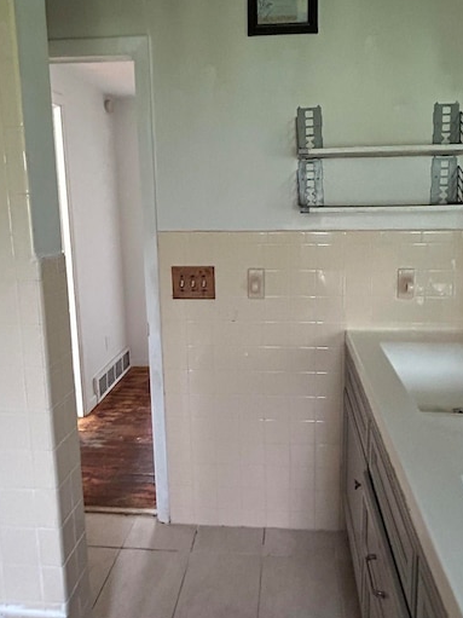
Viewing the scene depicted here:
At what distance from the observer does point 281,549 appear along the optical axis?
211 cm

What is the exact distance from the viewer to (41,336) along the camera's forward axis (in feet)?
4.03

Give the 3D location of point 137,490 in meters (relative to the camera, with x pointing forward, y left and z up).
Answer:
(2.57, 0.48, -0.91)

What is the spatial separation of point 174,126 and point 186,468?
4.92 feet

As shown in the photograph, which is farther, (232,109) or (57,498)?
(232,109)

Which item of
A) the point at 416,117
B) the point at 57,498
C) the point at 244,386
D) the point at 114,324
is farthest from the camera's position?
the point at 114,324

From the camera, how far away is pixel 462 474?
95 cm

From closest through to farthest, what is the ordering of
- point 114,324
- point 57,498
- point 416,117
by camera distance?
point 57,498 → point 416,117 → point 114,324

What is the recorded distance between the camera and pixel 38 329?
1225 mm

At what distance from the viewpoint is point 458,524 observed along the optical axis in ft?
2.71

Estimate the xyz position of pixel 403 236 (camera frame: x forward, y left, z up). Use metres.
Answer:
(1.80, -0.69, 0.30)

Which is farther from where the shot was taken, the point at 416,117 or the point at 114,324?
the point at 114,324

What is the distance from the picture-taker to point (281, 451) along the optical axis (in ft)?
6.95

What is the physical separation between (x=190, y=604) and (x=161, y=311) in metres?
1.10

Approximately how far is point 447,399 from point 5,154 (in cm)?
157

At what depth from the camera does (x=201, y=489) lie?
222 centimetres

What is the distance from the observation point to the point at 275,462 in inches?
84.1

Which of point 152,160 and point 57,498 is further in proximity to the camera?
point 152,160

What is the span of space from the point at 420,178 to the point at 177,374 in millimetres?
1308

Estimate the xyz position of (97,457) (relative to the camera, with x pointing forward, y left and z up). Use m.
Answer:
(2.88, 0.77, -0.84)

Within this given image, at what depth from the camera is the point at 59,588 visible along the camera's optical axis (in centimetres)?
140

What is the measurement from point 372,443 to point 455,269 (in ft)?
2.82

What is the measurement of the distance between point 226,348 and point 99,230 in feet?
6.78
